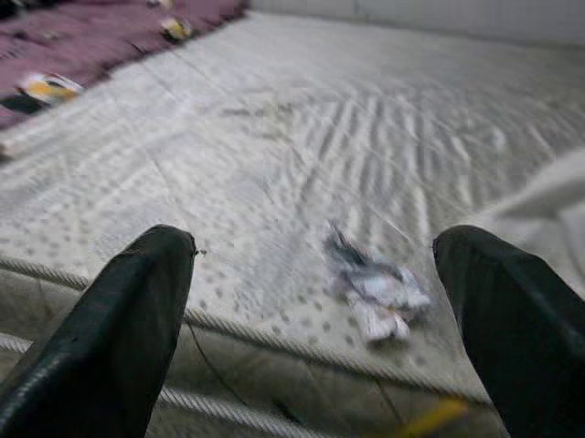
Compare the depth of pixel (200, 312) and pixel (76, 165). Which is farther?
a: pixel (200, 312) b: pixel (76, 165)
b
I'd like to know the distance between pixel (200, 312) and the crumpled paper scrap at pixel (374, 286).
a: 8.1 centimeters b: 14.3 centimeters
b
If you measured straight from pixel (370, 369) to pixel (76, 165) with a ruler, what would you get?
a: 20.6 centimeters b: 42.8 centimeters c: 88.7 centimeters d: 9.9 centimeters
b
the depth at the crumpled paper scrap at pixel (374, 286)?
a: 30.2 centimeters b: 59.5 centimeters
a
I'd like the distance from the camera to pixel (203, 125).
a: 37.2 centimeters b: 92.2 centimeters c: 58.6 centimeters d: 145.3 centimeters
c
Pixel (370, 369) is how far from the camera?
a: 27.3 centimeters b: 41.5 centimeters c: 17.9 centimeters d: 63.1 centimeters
a
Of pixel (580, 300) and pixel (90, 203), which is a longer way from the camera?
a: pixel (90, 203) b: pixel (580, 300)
a
